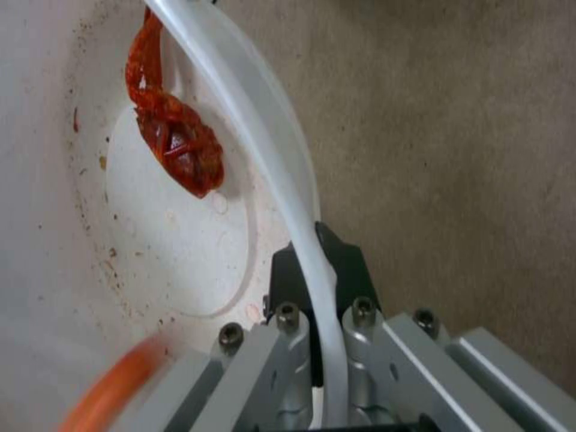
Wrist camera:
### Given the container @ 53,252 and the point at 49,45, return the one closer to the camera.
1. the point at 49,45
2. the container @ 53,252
1. the point at 49,45

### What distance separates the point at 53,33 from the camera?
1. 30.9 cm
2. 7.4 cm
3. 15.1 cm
3. 15.1 cm

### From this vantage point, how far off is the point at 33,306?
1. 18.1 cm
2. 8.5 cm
1. 18.1 cm

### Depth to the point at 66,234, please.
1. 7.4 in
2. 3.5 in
1. 7.4 in

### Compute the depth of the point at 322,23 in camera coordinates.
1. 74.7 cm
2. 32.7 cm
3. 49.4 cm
1. 74.7 cm

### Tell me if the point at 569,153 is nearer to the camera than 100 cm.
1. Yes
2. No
1. Yes

